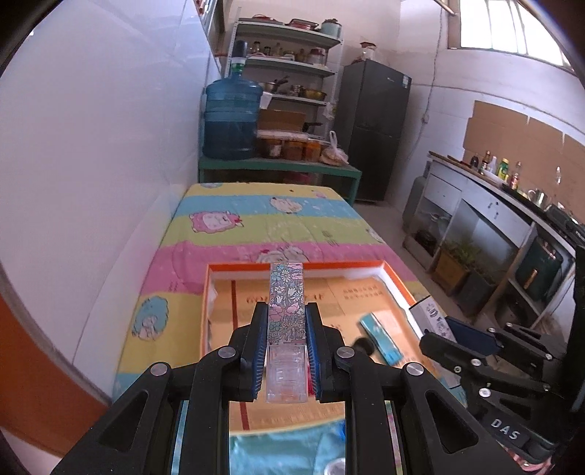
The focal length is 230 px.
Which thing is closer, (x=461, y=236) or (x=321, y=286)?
(x=321, y=286)

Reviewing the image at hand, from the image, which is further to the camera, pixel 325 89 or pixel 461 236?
pixel 325 89

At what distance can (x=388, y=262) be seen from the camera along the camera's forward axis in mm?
441

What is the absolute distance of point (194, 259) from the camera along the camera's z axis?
0.358 m

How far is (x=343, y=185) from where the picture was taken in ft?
6.875

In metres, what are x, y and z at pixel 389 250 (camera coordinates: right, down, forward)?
(0.234, 0.001, 0.483)

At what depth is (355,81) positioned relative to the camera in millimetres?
1577

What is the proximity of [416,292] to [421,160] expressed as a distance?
6.764 ft

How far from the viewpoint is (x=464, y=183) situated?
972 mm

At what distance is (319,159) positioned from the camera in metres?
1.101

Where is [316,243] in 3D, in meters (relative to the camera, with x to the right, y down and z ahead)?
(0.058, -0.014, 0.463)

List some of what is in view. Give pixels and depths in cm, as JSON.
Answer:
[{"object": "striped cartoon-print cloth", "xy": [256, 219], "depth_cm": 51.1}, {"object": "teal rectangular packet", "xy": [378, 338], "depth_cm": 26.1}, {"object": "orange-rimmed shallow cardboard tray", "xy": [390, 274], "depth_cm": 36.2}]

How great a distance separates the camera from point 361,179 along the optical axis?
6.859 feet

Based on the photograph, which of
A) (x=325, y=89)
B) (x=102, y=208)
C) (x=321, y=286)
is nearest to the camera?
(x=102, y=208)

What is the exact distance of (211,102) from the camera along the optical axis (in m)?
0.789

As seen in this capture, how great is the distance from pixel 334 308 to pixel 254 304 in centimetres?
11.3

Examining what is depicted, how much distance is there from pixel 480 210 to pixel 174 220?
1.400m

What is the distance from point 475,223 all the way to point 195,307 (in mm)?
1703
